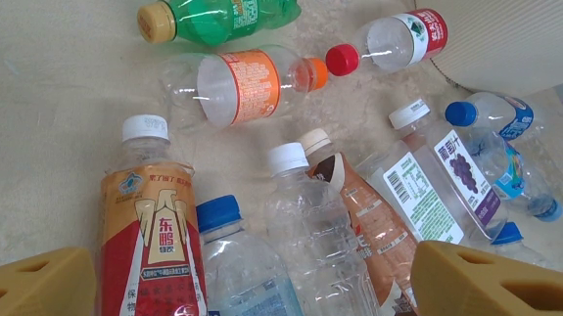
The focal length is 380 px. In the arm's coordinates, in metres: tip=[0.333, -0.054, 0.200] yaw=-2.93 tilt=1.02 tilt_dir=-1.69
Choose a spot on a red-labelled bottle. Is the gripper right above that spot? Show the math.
Red-labelled bottle: at (151, 254)
Spot straight below the gripper: (133, 290)
Offset right in the picture ≈ 0.007 m
Offset up in the picture ≈ 0.018 m
Picture right, in the arm's axes = (cos(yaw), sin(yaw)) = (cos(-2.93), sin(-2.93)) = (-0.978, -0.210)
Picture up, in the arm's axes = (-sin(yaw), cos(yaw)) = (0.210, -0.978)
Move = offset right · picture right + offset up · picture up = 0.007 · (-0.978, -0.210) + 0.018 · (0.210, -0.978) = (-0.003, -0.019) m
Goal = tip + move = (0.333, -0.054) + (-0.003, -0.019) = (0.330, -0.073) m
Length of the move = √((-0.003)² + (-0.019)²) = 0.019 m
Lined up (within 0.02 m)? 0.019 < 0.02, so yes
